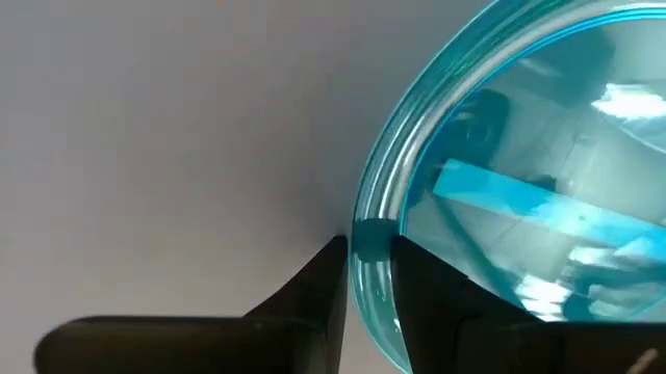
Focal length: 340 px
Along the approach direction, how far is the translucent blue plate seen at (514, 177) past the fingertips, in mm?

12 mm

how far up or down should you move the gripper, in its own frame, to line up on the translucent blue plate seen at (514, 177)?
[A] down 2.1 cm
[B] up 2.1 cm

B

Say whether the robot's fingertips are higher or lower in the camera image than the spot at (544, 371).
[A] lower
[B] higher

B

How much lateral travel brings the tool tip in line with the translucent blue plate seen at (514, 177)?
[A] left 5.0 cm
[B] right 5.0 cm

B

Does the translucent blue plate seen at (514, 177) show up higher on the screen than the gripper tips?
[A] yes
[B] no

A

